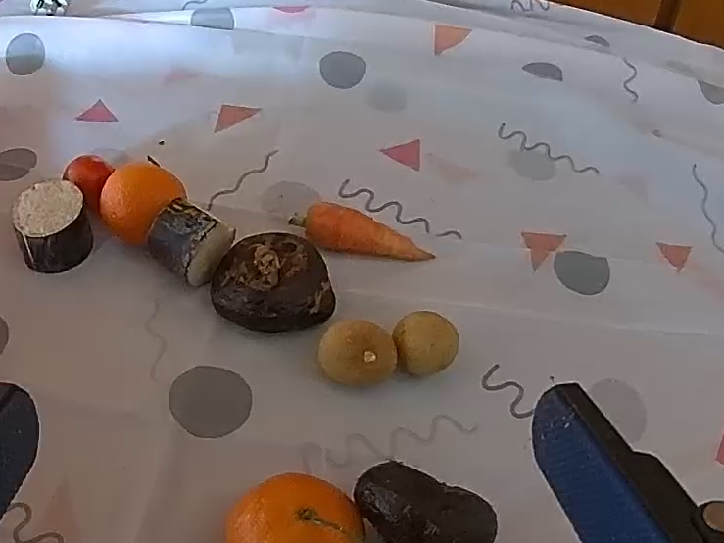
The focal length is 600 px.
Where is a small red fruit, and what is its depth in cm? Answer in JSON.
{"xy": [87, 172], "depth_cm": 27.5}
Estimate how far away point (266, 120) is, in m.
0.356
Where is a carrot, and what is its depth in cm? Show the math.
Location: (343, 228)
Opposite edges: (294, 217), (428, 251)
Span in the image = sqrt((428 - 294)^2 + (251 - 217)^2) = 138 px
True span: about 6.5 cm
Depth = focal length * true span / span in the image = 600 * 6.5 / 138 = 28.3 cm
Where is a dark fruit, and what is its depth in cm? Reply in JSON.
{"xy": [430, 520], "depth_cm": 15.0}
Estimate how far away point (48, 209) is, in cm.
25.2
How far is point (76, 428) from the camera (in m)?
0.201
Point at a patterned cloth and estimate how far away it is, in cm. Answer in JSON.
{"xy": [680, 228], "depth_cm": 29.5}
